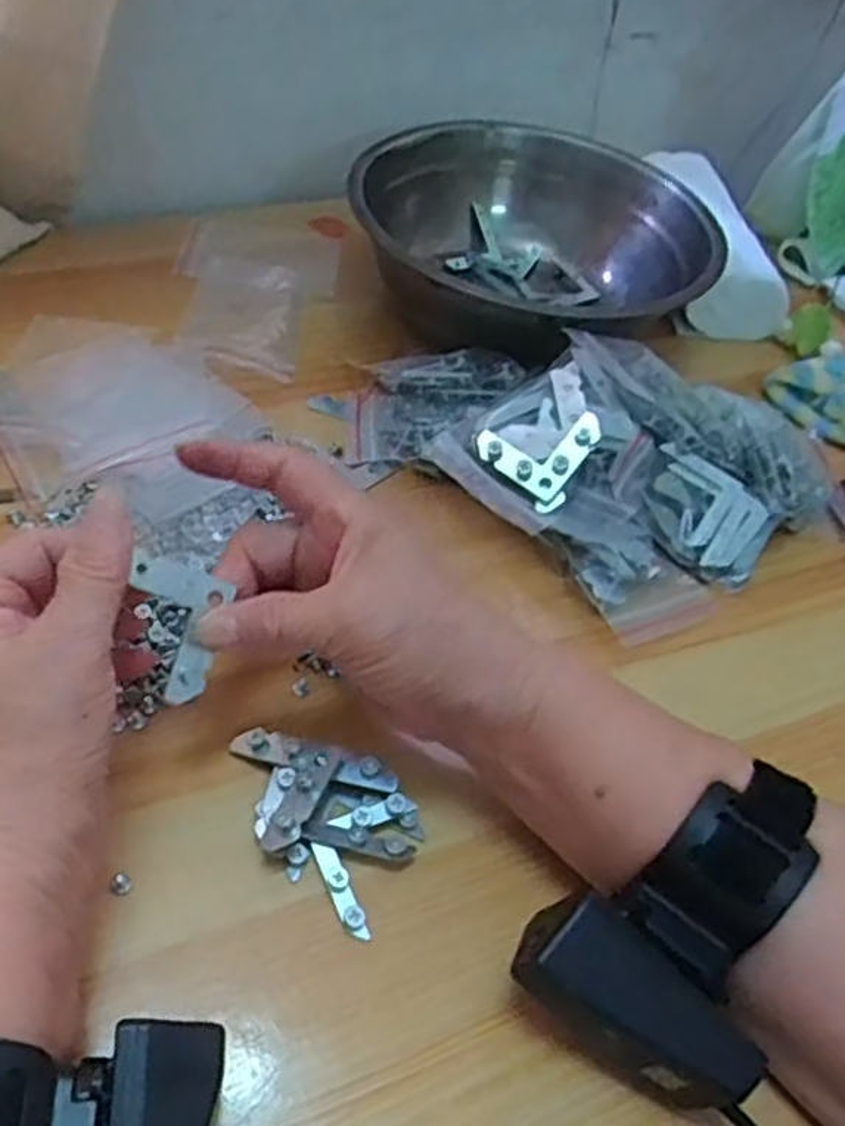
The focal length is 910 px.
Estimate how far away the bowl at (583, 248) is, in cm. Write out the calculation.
Endpoints: (347, 201), (727, 262)
Physical size ≈ 23.3 cm
Size in pixels = √((727 - 347)² + (262 - 201)²) = 385 px
Distance from the camera = focal length · physical size / size in pixels = 910 · 23.3 / 385 = 55.1 cm
